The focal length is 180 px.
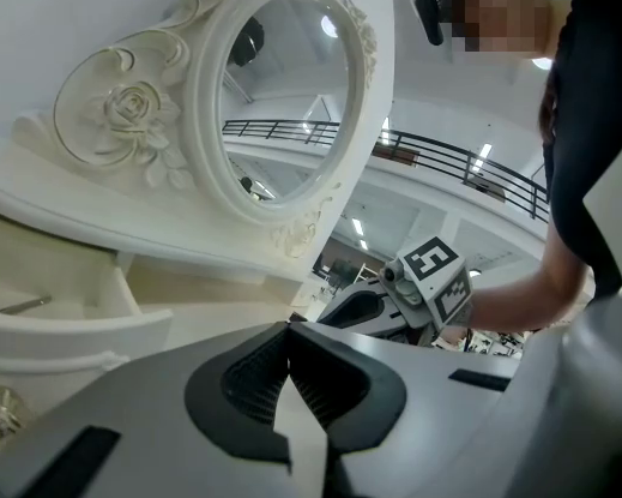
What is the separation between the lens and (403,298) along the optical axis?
0.208 metres

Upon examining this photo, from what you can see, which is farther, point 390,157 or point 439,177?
point 390,157

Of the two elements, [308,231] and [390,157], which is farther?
[390,157]

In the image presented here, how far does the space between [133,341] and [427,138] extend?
169.97 inches

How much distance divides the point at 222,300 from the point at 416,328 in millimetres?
289

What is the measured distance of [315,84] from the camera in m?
3.677

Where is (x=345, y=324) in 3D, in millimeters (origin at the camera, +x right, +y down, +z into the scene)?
(43, 91, 214)

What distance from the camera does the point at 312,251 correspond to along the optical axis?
0.732 meters

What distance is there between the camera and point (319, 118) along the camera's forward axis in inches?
165.42

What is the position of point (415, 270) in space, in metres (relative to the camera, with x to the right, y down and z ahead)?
(0.123, 0.026, 0.204)

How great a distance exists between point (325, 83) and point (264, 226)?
17.019ft

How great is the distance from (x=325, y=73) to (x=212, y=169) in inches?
207.77

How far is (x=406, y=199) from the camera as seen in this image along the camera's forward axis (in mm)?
2941

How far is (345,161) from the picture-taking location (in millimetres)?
589

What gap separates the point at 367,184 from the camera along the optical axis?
10.648ft

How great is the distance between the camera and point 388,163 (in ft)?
9.492

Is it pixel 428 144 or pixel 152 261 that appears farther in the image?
pixel 428 144

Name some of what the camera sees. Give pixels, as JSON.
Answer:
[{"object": "drawer", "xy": [22, 288]}]
